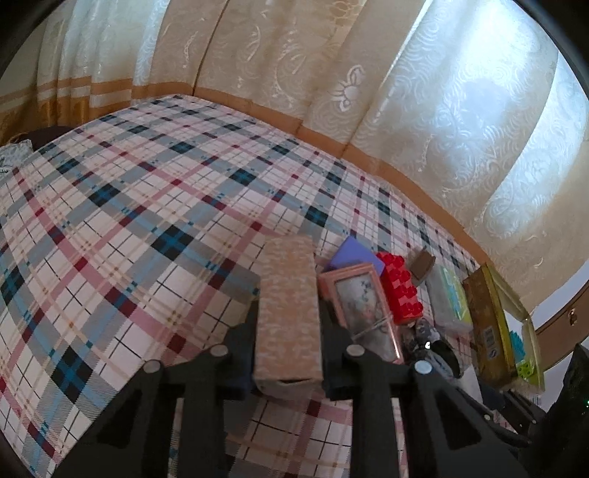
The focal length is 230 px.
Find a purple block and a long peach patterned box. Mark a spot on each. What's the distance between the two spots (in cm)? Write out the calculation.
Purple block: pixel (350, 253), depth ≈ 16.5 cm
Long peach patterned box: pixel (287, 369), depth ≈ 7.7 cm
Difference across the image ≈ 6.4 cm
Depth difference = 16.5 - 7.7 = 8.8 cm
Distance = √(difference across the image² + depth difference²) = √(6.4² + 8.8²) = 10.9 cm
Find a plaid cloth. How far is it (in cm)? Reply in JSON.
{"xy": [136, 226], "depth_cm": 13.2}
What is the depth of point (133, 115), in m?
0.227
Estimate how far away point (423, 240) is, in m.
0.296
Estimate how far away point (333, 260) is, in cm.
15.8
